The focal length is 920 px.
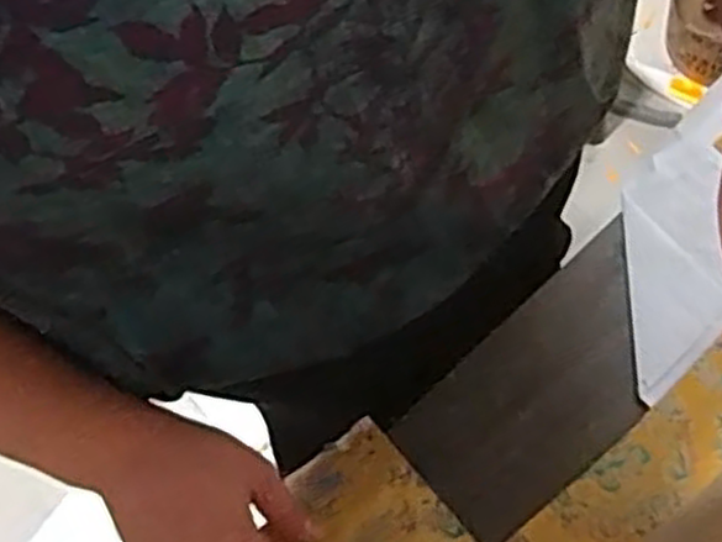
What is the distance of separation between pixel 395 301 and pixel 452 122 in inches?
5.10

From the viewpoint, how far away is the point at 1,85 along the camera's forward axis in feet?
0.610

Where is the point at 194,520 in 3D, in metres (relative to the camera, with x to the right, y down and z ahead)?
(-0.083, 0.129, 0.487)

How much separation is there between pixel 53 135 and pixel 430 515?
15.58 inches

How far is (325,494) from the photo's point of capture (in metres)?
0.553

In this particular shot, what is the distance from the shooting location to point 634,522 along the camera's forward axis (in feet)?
1.717

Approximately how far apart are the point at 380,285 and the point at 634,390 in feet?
0.758

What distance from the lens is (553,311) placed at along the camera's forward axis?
567 millimetres

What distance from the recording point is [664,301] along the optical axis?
563mm

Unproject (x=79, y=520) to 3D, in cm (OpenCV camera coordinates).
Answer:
(-36.9, 33.7, 129.7)

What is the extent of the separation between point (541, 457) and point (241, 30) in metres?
0.401

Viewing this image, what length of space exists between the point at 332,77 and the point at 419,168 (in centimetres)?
7.5

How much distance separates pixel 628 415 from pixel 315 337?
0.222m

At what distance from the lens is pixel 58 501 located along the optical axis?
1.312 meters

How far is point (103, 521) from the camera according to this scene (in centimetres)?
129.6

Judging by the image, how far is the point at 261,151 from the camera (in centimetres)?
23.9

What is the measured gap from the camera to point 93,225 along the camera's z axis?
0.259 meters

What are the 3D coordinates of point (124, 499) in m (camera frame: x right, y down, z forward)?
(-0.117, 0.116, 0.485)
